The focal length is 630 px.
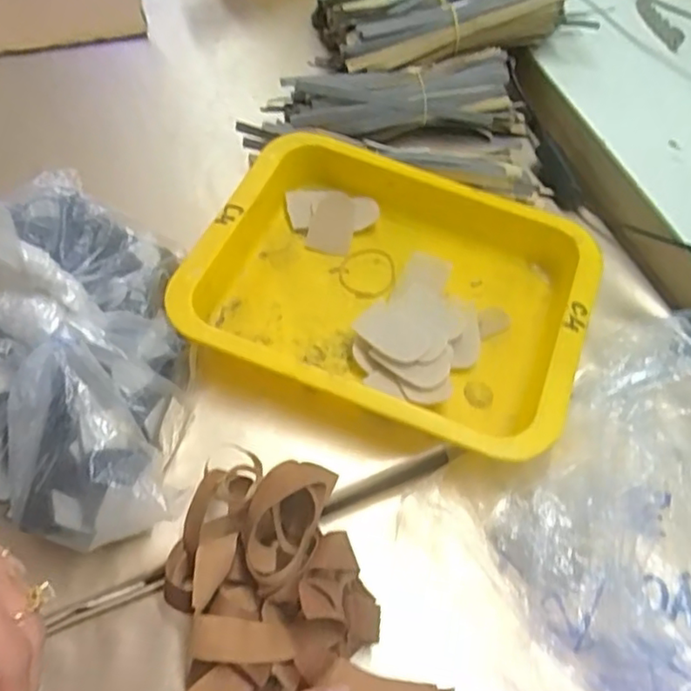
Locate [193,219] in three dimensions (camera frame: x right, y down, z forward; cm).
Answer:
(-11.9, -9.9, 50.4)

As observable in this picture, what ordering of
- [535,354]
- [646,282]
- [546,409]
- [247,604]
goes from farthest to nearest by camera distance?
[646,282] > [535,354] > [546,409] > [247,604]

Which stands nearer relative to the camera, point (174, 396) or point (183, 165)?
point (174, 396)

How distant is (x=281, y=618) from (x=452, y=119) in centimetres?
40.3

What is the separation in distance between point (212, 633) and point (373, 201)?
0.32m

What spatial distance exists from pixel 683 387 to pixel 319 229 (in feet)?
0.91

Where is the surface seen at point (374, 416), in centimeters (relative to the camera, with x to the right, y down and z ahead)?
(1.9, 4.6, 41.1)

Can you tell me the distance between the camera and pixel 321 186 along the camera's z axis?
0.50m

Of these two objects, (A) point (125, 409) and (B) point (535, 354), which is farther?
(B) point (535, 354)

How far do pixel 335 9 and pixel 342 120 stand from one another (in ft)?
0.41

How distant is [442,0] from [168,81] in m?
0.25

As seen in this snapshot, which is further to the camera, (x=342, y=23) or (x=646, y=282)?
(x=342, y=23)

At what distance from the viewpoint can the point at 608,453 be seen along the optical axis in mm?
366

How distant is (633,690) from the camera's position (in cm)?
32.6

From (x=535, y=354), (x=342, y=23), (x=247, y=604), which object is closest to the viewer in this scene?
(x=247, y=604)

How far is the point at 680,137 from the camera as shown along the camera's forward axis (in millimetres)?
504

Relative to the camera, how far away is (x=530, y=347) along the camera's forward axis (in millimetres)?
437

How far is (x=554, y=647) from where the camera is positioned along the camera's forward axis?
341 mm

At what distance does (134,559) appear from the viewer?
362 millimetres

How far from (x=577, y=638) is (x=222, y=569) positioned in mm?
196

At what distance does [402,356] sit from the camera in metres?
0.41

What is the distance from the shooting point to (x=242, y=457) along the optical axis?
0.37 metres

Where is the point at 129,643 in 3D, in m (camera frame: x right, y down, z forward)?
(-0.118, 0.163, 0.348)
